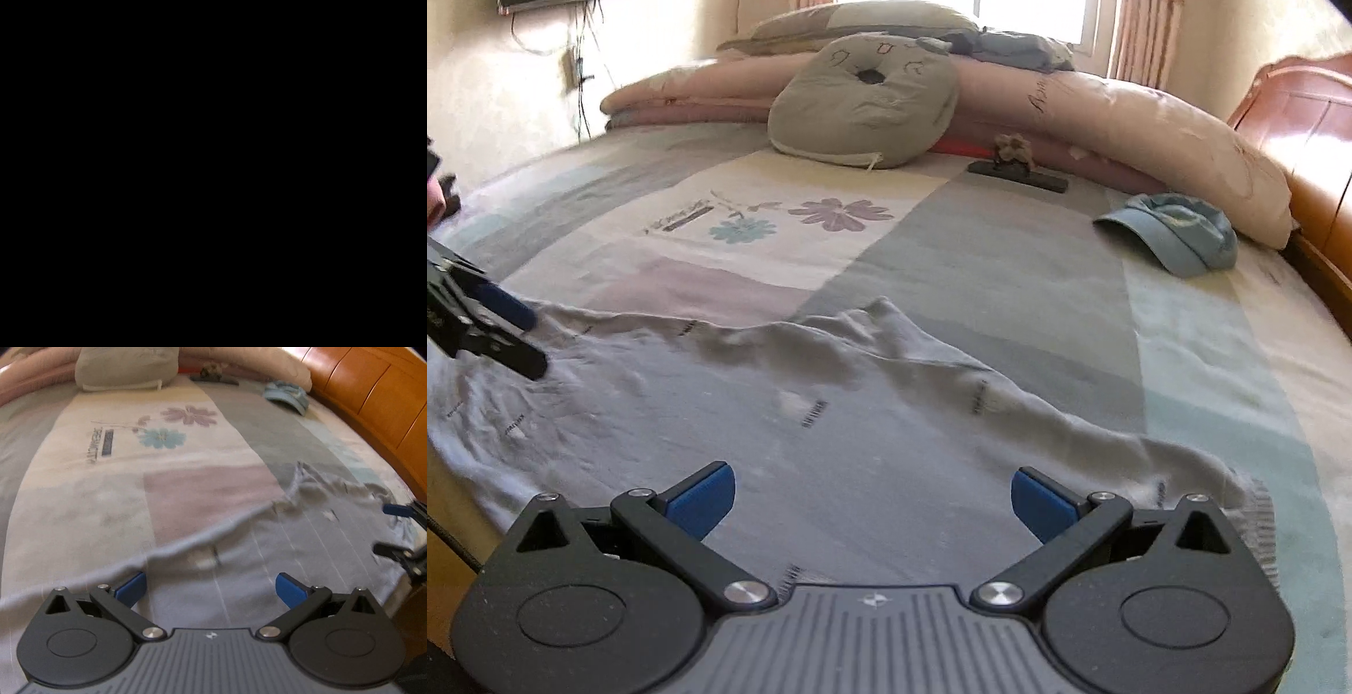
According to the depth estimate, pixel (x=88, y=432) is 9.9 in from the camera.
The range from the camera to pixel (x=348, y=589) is 6.9 in.
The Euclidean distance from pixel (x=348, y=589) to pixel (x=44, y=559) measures 12.2 in.
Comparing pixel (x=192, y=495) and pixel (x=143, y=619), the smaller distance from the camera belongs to pixel (x=143, y=619).
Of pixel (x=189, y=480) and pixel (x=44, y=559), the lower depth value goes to pixel (x=44, y=559).
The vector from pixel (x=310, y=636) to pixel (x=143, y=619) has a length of 2.4 in.
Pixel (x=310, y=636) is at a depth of 2.1 in.
